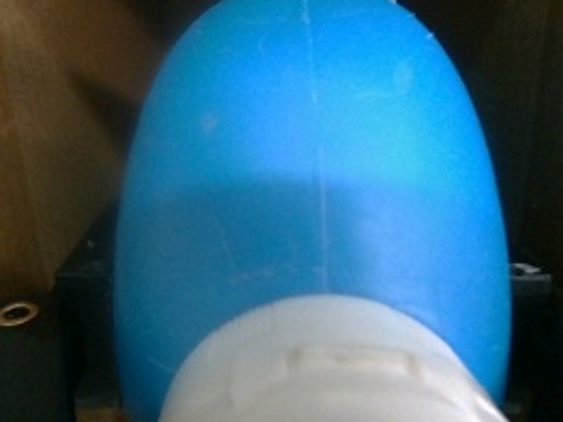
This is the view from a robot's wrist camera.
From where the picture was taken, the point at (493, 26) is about 0.098 m away.
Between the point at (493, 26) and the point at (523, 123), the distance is 0.029 m.
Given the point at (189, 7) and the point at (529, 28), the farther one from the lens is the point at (189, 7).
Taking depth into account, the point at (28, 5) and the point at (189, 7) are 0.130 m apart.
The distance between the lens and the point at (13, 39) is 0.069 m.
